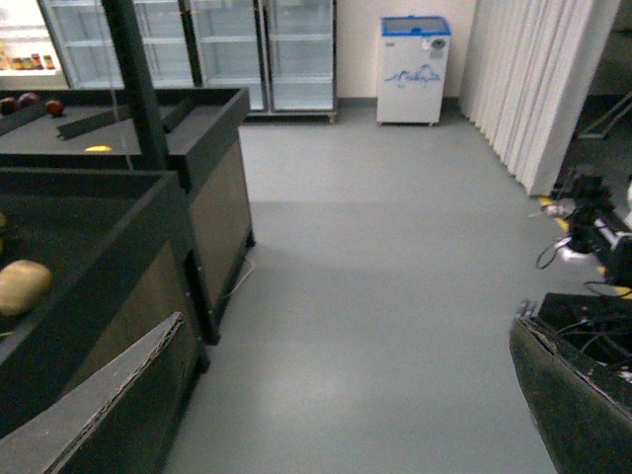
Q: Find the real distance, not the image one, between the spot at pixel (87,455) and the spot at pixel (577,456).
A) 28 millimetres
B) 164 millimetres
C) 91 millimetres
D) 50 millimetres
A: C
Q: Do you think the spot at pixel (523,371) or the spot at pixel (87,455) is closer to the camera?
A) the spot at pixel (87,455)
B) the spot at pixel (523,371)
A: A
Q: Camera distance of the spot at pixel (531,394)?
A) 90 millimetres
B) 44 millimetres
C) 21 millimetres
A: A
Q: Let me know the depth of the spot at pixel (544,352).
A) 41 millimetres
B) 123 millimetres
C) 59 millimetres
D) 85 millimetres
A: D
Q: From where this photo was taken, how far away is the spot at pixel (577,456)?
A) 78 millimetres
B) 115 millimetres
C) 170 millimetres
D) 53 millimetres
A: A
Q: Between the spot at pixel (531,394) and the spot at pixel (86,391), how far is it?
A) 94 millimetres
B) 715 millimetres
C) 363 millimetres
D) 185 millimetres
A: A
